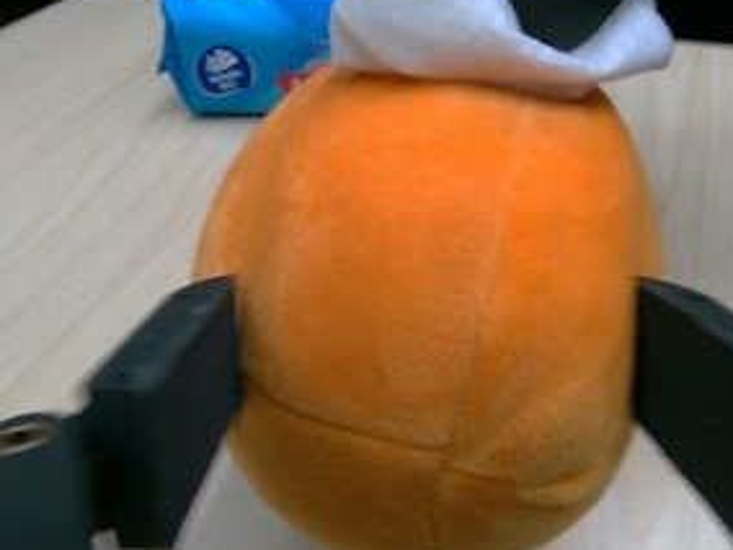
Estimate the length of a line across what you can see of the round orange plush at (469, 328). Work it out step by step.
Physical size ≈ 6.3 cm
Endpoints: (238, 308), (634, 343)
Size in the image = √((634 − 238)² + (343 − 308)²) = 398 px
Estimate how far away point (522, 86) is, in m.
0.10
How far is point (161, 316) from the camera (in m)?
0.08
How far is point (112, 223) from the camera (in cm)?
27.7
